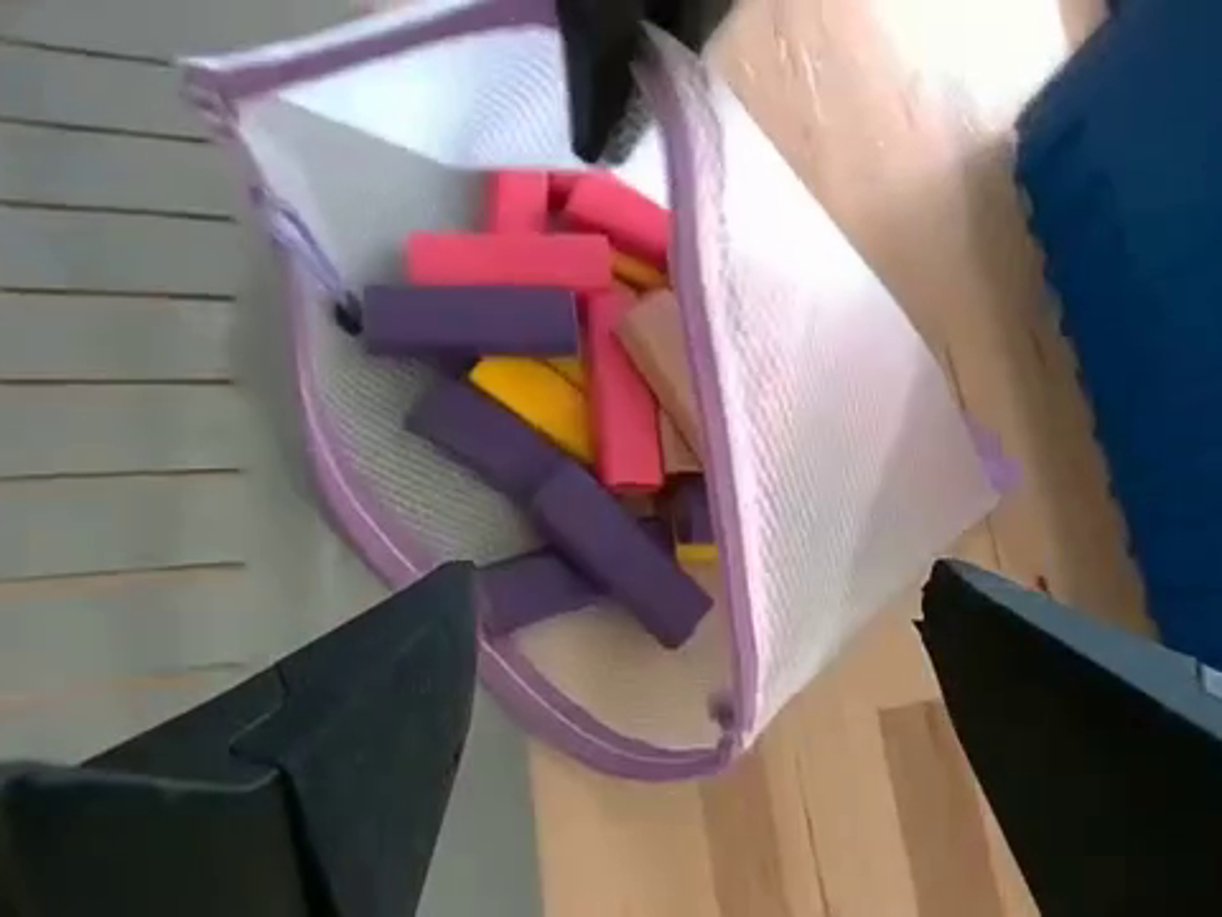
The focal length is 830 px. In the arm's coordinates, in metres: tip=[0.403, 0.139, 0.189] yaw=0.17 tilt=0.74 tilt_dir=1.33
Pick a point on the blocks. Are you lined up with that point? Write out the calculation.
Blocks: pixel (551, 426)
Where the gripper would land, going straight down: (471, 678)
Offset right in the picture ≈ 0.020 m
Offset up in the picture ≈ 0.089 m
Picture right, in the arm's axes = (cos(yaw), sin(yaw)) = (cos(0.17), sin(0.17)) = (0.986, 0.169)
Picture up, in the arm's axes = (-sin(yaw), cos(yaw)) = (-0.169, 0.986)
Move = offset right * picture right + offset up * picture up = 0.020 * (0.986, 0.169) + 0.089 * (-0.169, 0.986) = (0.005, 0.091) m
Goal = tip + move = (0.403, 0.139) + (0.005, 0.091) = (0.408, 0.230) m
Length of the move = sqrt(0.005^2 + 0.091^2) = 0.091 m
Lined up (within 0.02 m)? 0.091 >= 0.02, so no
